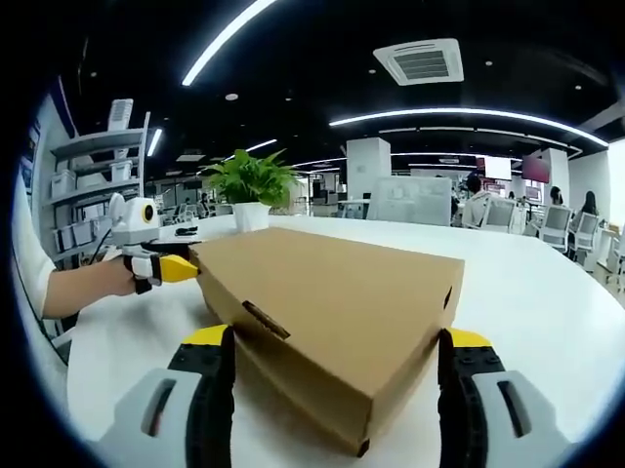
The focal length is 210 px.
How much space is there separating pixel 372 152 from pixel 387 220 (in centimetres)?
451.3

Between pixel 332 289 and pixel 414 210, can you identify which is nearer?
pixel 332 289

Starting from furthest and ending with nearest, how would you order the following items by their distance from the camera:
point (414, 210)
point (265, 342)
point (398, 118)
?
1. point (398, 118)
2. point (414, 210)
3. point (265, 342)

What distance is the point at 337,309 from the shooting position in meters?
0.10

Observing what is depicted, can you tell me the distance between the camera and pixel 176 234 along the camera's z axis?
827mm

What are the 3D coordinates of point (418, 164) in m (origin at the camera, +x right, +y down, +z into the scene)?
(2.587, -2.098, 5.206)

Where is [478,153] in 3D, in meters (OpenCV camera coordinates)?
(4.216, -2.365, 4.266)

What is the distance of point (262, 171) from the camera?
694 millimetres

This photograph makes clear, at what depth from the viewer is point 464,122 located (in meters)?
3.31

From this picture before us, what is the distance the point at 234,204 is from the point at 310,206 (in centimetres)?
465.0

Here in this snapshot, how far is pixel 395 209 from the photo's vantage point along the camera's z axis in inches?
40.36

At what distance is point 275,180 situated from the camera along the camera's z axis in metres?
0.73

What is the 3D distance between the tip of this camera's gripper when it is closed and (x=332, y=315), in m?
0.04

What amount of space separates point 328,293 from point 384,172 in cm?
545.6

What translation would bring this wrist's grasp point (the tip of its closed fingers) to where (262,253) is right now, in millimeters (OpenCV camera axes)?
(-72, -40, 56)

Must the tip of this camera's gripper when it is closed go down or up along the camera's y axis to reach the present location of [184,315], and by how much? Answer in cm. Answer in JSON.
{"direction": "down", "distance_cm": 6.0}

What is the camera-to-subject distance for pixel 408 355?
0.06 metres

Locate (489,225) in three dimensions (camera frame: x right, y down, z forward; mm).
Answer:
(1729, -127, 1692)

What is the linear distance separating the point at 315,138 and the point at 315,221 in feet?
15.29

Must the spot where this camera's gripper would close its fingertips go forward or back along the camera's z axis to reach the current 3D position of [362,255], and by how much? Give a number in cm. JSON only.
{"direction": "forward", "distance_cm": 3.7}

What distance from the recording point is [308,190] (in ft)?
17.47

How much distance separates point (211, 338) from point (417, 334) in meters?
0.10

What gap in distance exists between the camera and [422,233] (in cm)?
70.7

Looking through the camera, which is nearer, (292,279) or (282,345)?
(282,345)

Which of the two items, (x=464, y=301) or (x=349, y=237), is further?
(x=349, y=237)

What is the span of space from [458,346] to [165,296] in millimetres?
412

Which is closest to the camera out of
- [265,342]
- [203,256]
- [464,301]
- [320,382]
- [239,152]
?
[320,382]
